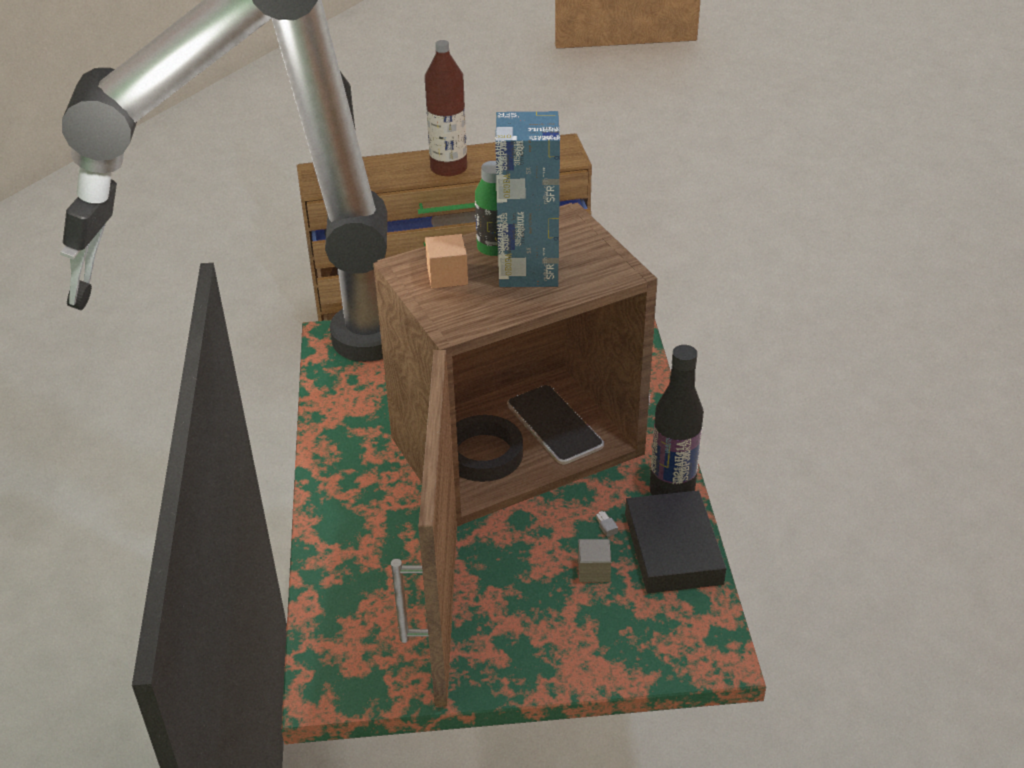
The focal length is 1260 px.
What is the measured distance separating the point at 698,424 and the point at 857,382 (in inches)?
60.87

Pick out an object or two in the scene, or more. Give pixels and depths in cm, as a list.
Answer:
- block (594, 560): 152.2 cm
- cap (81, 296): 181.0 cm

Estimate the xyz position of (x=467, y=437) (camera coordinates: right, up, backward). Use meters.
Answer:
(-0.061, -0.073, -1.723)

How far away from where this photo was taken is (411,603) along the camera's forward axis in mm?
1524

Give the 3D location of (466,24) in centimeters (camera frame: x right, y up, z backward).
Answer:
(-16.4, 129.2, -454.3)

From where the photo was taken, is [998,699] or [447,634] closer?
[447,634]

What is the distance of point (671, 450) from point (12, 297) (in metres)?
2.311

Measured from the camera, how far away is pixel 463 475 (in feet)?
5.455

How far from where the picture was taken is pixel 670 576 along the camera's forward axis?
4.967ft

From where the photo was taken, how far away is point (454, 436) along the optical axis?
1521mm

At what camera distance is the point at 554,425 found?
68.14 inches

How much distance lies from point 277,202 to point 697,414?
7.687ft

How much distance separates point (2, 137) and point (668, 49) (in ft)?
7.154

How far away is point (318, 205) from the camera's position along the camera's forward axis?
9.470ft

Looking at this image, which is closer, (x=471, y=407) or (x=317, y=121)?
(x=317, y=121)

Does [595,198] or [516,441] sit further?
[595,198]

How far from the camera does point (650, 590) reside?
152.6cm

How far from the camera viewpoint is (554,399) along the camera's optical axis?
1.772 m
